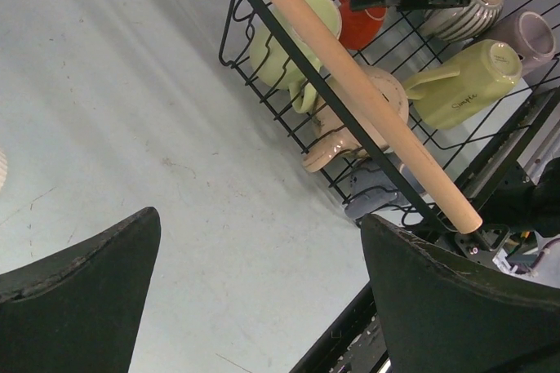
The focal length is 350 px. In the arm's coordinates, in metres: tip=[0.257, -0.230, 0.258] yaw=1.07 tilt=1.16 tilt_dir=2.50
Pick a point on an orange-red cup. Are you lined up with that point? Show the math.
Orange-red cup: pixel (362, 22)
Going straight down, the gripper lands at: (187, 250)
Offset right in the image ≈ 0.195 m
Offset up in the image ≈ 0.281 m
Image right, in the arm's axes = (cos(yaw), sin(yaw)) = (cos(1.07), sin(1.07)) = (0.480, 0.877)
Image up, in the arm's axes = (-sin(yaw), cos(yaw)) = (-0.877, 0.480)
Move = offset right × image right + offset up × image up = 0.195 × (0.480, 0.877) + 0.281 × (-0.877, 0.480) = (-0.153, 0.306) m
New position = tip + move = (0.257, -0.230) + (-0.153, 0.306) = (0.104, 0.076) m
Length of the move = √((-0.153)² + 0.306²) = 0.342 m
Lined up (within 0.02 m)? 0.342 ≥ 0.02, so no
